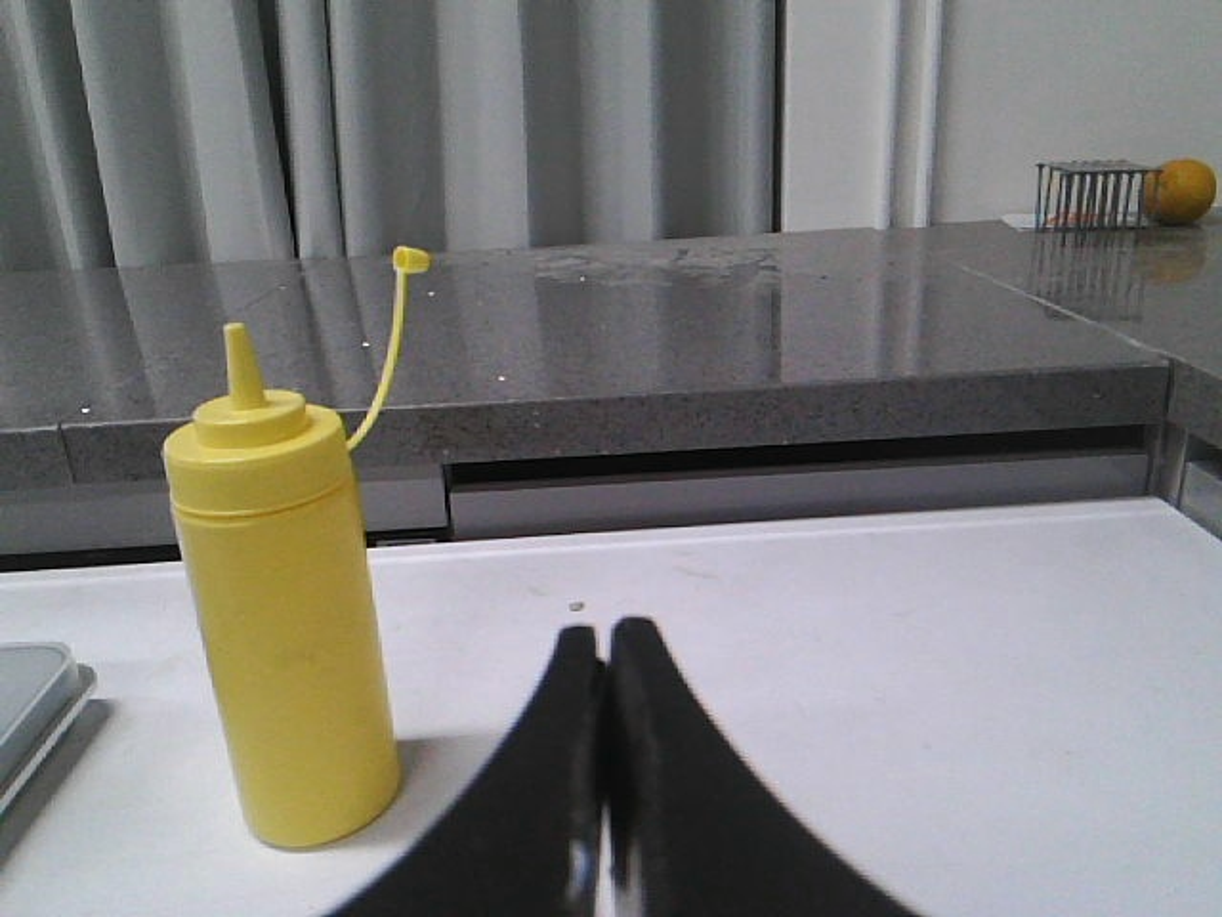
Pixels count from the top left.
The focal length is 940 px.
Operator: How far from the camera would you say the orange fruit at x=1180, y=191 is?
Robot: 101.1 cm
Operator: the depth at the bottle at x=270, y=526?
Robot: 31.9 cm
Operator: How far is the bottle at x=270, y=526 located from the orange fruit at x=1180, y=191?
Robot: 104.5 cm
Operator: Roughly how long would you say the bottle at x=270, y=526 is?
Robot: 20.0 cm
